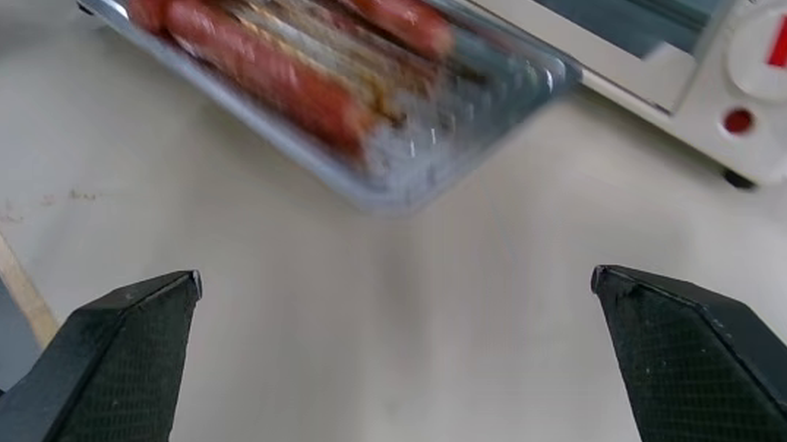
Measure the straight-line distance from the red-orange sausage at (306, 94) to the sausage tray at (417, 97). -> roughly 5.0 cm
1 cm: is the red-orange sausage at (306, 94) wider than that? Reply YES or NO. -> YES
